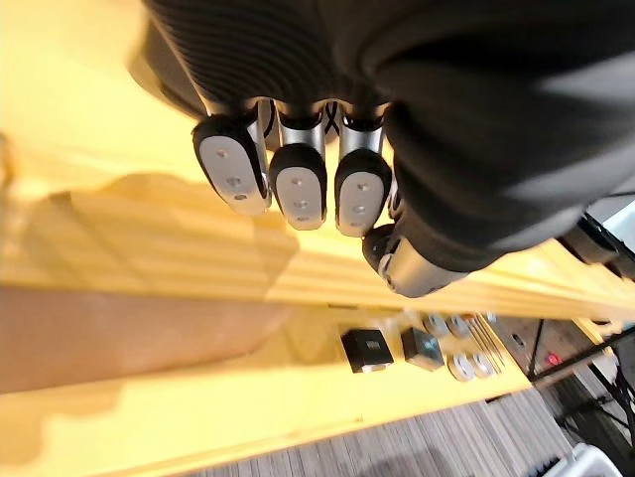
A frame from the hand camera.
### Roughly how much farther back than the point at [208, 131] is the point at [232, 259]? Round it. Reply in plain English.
Roughly 0.05 meters.

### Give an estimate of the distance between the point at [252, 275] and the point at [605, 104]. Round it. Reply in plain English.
roughly 0.13 meters

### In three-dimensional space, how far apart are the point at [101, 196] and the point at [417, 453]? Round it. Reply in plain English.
My estimate is 1.10 meters.

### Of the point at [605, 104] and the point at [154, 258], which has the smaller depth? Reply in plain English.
The nearer one is the point at [605, 104].

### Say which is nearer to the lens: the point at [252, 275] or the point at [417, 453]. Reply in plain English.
The point at [252, 275].

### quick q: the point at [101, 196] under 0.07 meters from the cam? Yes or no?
No.

